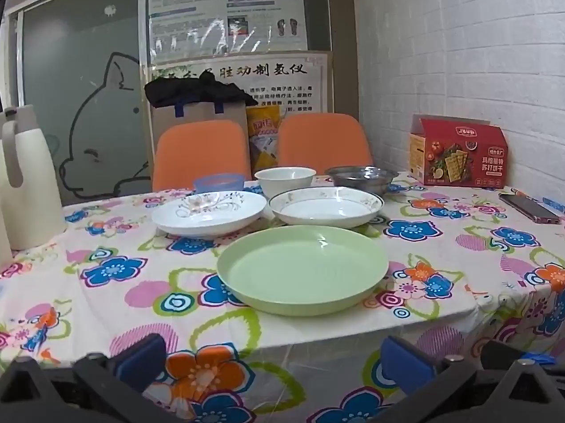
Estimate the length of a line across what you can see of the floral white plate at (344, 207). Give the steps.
True size ≈ 17.2 cm
Opposite edges: (269, 202), (380, 210)
Size in the image = √((380 - 269)² + (210 - 202)²) = 111 px
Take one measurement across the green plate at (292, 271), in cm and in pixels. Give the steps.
True size ≈ 17.4 cm
Opposite edges: (217, 271), (386, 271)
Size in the image = 386 - 217 = 169 px
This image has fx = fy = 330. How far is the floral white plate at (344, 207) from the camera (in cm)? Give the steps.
Depth = focal length × true size / size in the image = 330 × 17.2 / 111 = 51.1 cm
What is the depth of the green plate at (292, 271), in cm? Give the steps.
Depth = focal length × true size / size in the image = 330 × 17.4 / 169 = 34.0 cm
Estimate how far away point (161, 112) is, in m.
1.305
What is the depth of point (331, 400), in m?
0.279
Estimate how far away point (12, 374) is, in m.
0.069
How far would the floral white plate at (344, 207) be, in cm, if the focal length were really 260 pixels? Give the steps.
Depth = focal length × true size / size in the image = 260 × 17.2 / 111 = 40.3 cm
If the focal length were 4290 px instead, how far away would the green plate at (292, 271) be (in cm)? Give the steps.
Depth = focal length × true size / size in the image = 4290 × 17.4 / 169 = 441.7 cm
